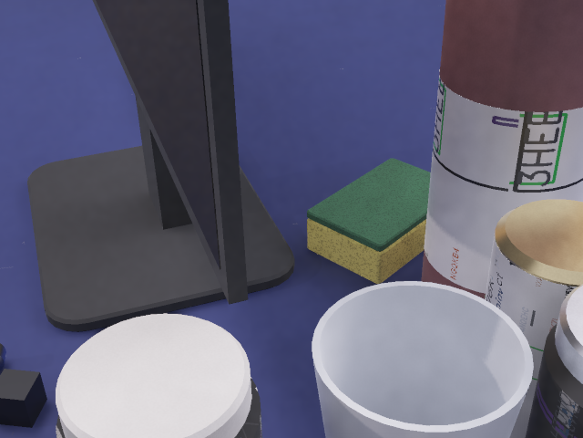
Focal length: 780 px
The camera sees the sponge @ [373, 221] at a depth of 52.9 centimetres.
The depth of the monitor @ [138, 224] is 57.4 centimetres.
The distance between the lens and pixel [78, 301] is 50.1 centimetres.
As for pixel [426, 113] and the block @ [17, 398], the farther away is pixel [426, 113].
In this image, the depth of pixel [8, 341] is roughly 48.5 centimetres.
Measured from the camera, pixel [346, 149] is 68.4 centimetres away.
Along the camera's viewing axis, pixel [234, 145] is 27.4 centimetres out.
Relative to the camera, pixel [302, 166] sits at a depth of 66.1 centimetres.
